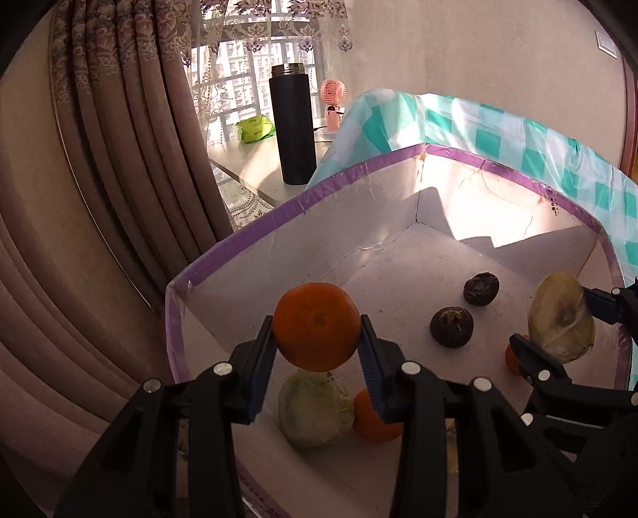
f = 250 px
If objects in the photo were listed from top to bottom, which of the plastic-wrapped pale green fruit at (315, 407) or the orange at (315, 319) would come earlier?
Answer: the orange
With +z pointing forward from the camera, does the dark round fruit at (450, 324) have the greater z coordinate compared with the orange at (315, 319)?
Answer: yes
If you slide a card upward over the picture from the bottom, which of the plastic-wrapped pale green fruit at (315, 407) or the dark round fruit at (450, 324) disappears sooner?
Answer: the plastic-wrapped pale green fruit
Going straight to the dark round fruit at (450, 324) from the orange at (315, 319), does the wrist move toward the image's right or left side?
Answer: right
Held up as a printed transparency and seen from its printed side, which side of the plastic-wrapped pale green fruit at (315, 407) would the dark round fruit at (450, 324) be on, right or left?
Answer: right
